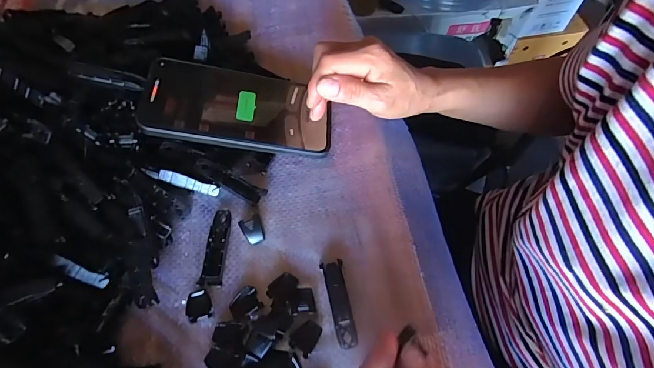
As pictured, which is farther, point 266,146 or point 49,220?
point 266,146

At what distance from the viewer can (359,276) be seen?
29.2cm

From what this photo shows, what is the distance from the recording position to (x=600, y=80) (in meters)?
0.237

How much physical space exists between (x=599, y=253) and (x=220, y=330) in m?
0.258

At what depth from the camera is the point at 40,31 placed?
0.371m

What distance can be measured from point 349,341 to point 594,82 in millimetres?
240

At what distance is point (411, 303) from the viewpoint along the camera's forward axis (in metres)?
0.283

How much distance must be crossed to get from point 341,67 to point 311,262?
160mm

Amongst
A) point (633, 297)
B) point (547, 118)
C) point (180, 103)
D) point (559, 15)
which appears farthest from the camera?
point (559, 15)

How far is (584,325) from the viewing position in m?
0.245

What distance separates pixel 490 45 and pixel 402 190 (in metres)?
0.769

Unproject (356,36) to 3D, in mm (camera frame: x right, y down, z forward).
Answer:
(34, -169, 425)

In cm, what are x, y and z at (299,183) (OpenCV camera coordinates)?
(-2.5, 0.0, 33.5)

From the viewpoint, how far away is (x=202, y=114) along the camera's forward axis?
0.323 meters

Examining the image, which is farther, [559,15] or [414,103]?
[559,15]

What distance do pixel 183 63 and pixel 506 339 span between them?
0.412 metres

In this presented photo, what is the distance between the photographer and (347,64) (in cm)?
30.2

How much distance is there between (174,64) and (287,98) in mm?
105

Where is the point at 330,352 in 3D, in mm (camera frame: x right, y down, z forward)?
(3, 122, 271)

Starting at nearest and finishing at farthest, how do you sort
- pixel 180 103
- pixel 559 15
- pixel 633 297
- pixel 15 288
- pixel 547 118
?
pixel 633 297 → pixel 15 288 → pixel 180 103 → pixel 547 118 → pixel 559 15

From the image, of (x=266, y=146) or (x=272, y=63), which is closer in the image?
(x=266, y=146)

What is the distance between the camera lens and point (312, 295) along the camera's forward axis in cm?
29.0

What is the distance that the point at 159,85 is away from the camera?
32.3 cm
